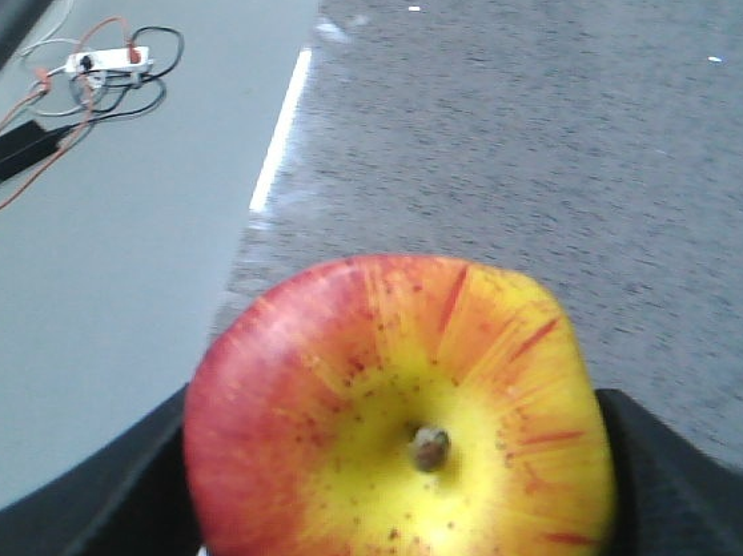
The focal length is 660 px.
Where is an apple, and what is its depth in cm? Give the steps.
Location: (396, 439)
Edge pixels: (184, 431), (603, 431)
Size in the image = 603 - 184 = 419 px
Actual size ≈ 6.0 cm
Depth = focal length × actual size / size in the image = 660 × 6.0 / 419 = 9.5 cm
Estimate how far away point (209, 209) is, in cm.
151.9
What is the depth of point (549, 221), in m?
0.382
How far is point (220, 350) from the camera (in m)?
0.096
